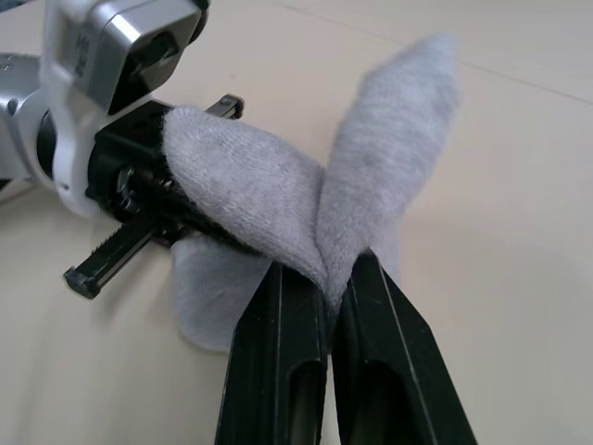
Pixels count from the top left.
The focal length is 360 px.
[request] Depth to the socks at (306, 186), please. (in cm) Leave out the unit.
[reply] 7.9
[request] How far away does the spot at (384, 140) sit from the point where this was shot? (in cm) Leave out the unit.
[reply] 7.5
[request] What is the depth value of the spot at (87, 108)? (in cm) Leave out the unit.
[reply] 14.6
[request] Along the viewing direction, how far away is the spot at (329, 176)? (in cm) Leave out the unit.
[reply] 7.7
[request] in the picture how much farther away the spot at (126, 25) is than the spot at (415, 110)
(in cm) Leave out the unit.
[reply] 4.2
